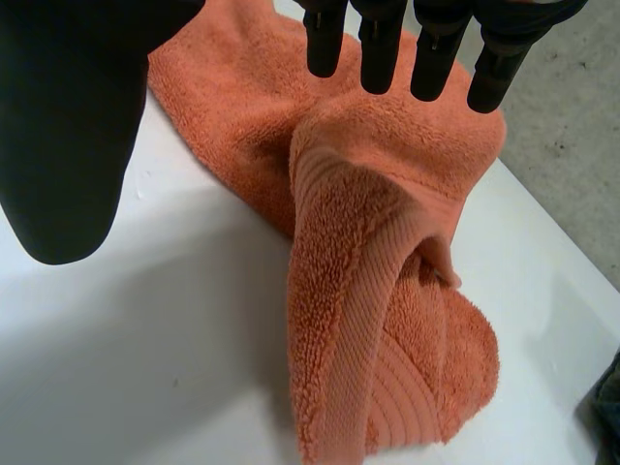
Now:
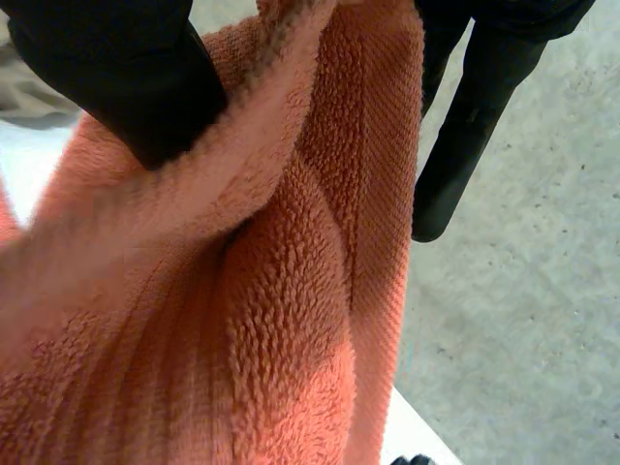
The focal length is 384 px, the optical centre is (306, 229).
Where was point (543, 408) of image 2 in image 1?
out of view
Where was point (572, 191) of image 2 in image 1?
out of view
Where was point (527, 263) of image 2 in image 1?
out of view
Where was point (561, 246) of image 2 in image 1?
out of view
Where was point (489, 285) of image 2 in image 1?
out of view
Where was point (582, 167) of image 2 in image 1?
out of view
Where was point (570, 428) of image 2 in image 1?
out of view
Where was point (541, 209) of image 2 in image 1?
out of view
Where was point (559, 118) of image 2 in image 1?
out of view
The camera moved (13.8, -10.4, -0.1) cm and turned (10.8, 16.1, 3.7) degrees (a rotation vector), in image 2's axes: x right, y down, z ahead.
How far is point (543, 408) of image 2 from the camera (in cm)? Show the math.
Match in image 1: out of view, so can't triangulate
Depth by eye ≈ 57.0 cm
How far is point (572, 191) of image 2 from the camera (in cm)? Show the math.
Match in image 1: out of view, so can't triangulate
Depth by eye ≈ 53.6 cm
